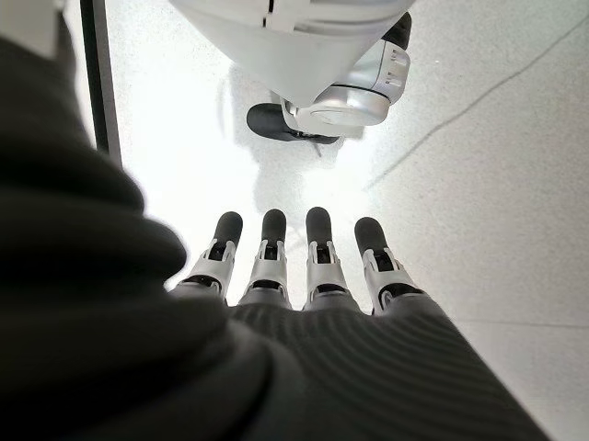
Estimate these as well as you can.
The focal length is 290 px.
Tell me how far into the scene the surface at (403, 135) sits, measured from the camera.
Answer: The surface at (403, 135) sits 21.4 inches from the camera.
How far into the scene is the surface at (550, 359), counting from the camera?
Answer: Along the camera's viewing axis, the surface at (550, 359) is 22.8 inches out.
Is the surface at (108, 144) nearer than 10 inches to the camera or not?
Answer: No.
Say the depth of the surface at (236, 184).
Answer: Relative to the camera, the surface at (236, 184) sits at a depth of 23.6 inches.
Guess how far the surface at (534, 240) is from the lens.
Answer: Measured from the camera, the surface at (534, 240) is 21.6 inches away.
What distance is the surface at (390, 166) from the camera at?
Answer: The surface at (390, 166) has a depth from the camera of 21.9 inches.
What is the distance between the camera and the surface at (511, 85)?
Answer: The camera sees the surface at (511, 85) at a depth of 20.1 inches.
